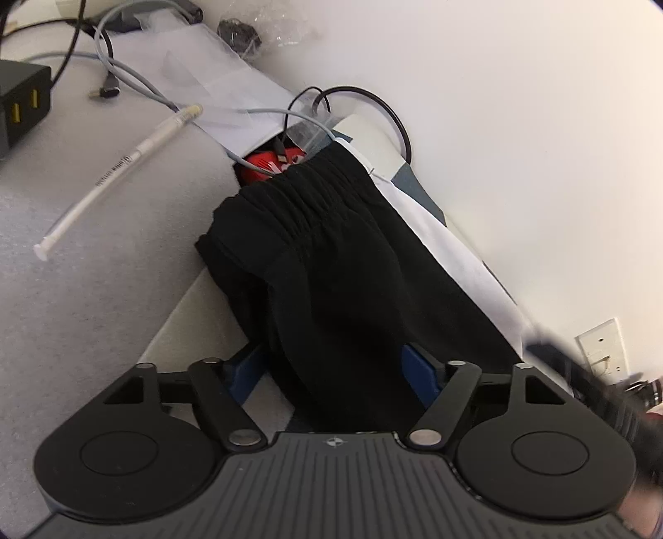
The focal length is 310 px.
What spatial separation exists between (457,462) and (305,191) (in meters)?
0.132

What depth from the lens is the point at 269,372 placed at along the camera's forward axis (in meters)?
0.147

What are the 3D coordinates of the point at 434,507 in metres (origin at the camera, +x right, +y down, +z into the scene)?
(0.017, 0.039, 0.039)

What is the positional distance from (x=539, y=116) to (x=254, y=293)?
1.193 feet

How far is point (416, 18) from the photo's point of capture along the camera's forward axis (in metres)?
0.237

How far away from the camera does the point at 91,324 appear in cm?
9.4

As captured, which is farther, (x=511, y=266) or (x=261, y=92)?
(x=511, y=266)

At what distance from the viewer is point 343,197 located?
166 millimetres

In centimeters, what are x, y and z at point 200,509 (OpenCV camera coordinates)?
(-2.3, 3.9, 3.7)

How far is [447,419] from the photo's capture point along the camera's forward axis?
0.215 ft

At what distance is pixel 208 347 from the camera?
0.433 feet

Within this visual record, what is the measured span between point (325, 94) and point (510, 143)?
228 mm

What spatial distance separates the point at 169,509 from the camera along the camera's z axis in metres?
0.035

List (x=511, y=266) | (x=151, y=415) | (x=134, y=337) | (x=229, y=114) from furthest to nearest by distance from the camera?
(x=511, y=266)
(x=229, y=114)
(x=134, y=337)
(x=151, y=415)

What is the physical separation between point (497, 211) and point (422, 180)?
0.380 ft

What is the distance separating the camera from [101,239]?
0.108m

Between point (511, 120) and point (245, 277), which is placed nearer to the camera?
point (245, 277)

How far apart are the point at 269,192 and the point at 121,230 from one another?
7.4cm

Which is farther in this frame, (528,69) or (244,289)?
(528,69)

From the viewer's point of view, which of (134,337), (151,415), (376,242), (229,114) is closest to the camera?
(151,415)

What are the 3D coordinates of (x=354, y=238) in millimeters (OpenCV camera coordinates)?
(10, -18, 161)

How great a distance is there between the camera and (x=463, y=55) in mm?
254
